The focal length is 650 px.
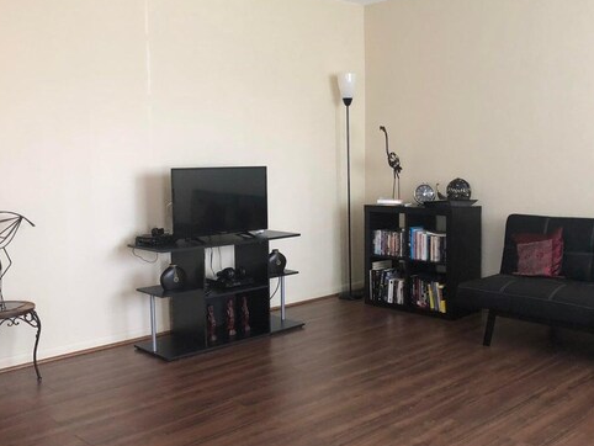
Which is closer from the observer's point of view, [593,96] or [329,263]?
[593,96]

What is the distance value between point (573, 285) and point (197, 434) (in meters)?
2.56

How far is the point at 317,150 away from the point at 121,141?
74.3 inches

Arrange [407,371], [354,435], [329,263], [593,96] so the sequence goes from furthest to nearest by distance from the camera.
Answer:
1. [329,263]
2. [593,96]
3. [407,371]
4. [354,435]

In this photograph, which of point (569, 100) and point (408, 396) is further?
point (569, 100)

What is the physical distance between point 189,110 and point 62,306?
166 cm

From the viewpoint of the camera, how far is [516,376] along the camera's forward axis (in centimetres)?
367

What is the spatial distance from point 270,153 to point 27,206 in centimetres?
202

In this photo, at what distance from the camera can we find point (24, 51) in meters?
4.00

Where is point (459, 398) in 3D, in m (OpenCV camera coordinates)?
(0.85, 0.92, 3.35)

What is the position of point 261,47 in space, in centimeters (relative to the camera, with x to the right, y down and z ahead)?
(-28, -142, 523)

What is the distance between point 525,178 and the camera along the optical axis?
4.93 meters

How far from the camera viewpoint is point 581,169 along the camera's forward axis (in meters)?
4.61

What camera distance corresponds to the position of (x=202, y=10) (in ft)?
15.9

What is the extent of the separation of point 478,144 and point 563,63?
893mm

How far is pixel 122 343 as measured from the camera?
4535 mm

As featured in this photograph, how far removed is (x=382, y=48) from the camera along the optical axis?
5.86 meters

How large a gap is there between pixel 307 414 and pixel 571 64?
3.17 meters

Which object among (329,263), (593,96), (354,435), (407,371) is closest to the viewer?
(354,435)

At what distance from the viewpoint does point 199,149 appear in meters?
4.88

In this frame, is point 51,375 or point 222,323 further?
point 222,323

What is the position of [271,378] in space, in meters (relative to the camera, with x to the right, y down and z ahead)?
(-0.15, 0.90, 3.74)

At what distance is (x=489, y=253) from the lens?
522 cm
